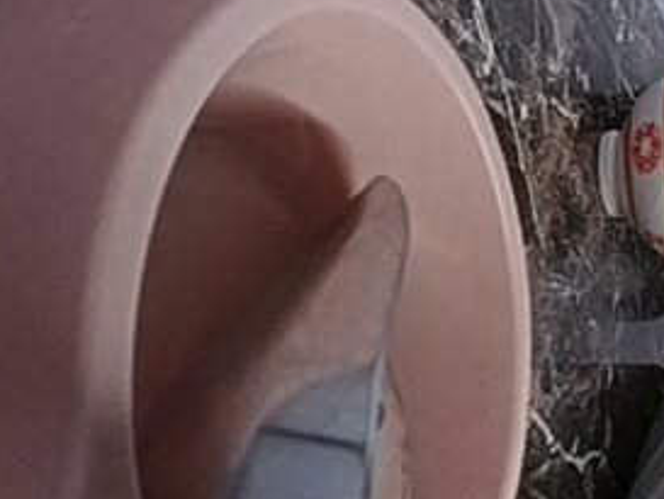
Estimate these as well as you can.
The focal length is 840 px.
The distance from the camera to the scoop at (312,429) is 8.8cm.
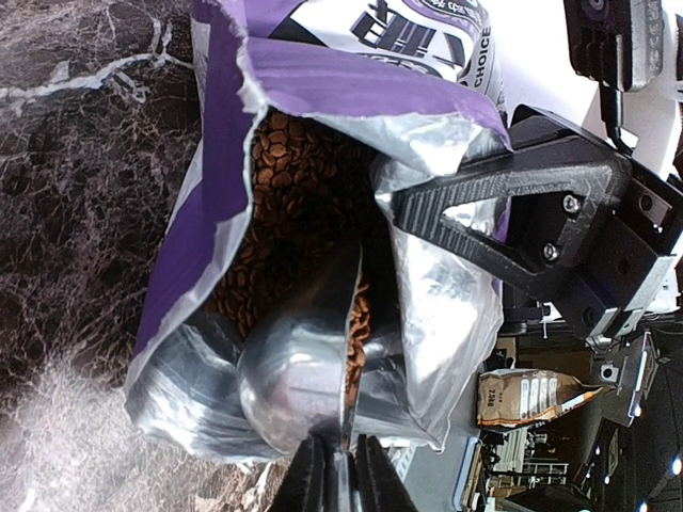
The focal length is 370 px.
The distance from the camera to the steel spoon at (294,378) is 8.6cm.
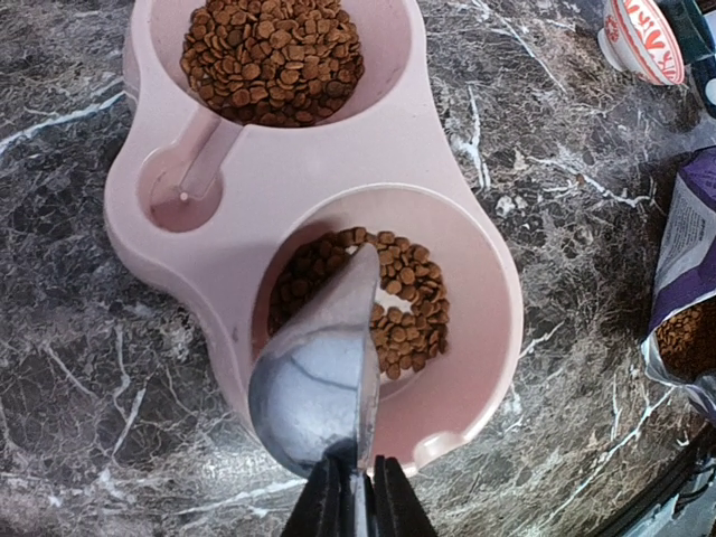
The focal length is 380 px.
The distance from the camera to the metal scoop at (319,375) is 9.4cm.
